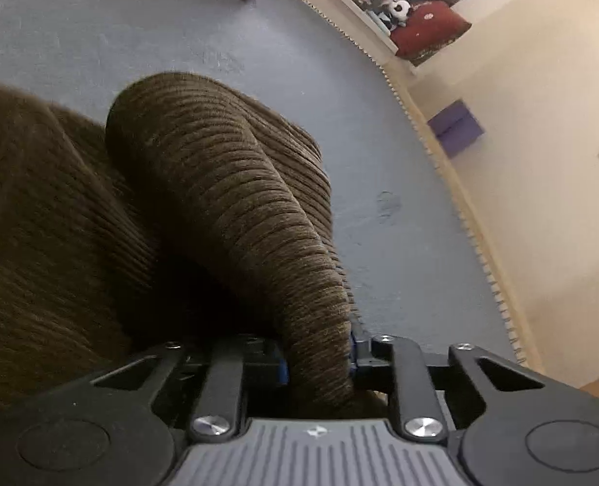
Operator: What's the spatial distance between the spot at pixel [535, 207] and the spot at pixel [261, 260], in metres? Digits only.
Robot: 1.604
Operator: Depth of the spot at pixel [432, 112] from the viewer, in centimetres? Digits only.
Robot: 172.8
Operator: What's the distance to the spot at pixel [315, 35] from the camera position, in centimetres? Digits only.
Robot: 106.9
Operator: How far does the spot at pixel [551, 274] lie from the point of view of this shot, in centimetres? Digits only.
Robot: 121.6
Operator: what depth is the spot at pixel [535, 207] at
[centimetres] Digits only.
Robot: 132.6
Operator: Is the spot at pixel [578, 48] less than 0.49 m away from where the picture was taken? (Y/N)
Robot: N
